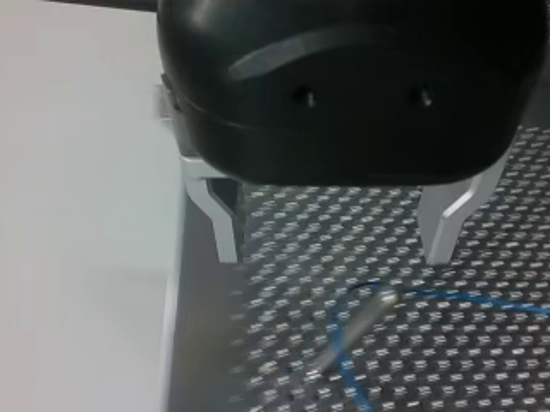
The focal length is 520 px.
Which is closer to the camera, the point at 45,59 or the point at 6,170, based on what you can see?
the point at 6,170

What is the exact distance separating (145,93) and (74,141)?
8.6 cm

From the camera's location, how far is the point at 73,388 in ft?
1.185

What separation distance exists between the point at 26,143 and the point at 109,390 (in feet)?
0.766

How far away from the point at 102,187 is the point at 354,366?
256mm

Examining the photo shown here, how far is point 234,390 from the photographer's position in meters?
0.374

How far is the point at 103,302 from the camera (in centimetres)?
39.6

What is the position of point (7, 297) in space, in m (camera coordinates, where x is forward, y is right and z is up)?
(0.387, -0.194, -0.067)

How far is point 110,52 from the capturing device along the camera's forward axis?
1.799 feet

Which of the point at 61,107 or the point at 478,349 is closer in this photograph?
the point at 478,349

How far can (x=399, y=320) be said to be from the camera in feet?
1.392

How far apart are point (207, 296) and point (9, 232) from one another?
0.529ft

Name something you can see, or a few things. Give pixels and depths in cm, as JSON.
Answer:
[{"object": "plain post", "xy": [356, 327], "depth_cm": 30.1}]

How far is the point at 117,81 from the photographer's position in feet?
1.729

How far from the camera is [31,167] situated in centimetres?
45.4

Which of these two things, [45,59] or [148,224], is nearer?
[148,224]

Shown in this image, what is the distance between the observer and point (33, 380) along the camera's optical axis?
36.0cm

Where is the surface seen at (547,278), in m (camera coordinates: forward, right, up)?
(0.468, 0.249, -0.067)
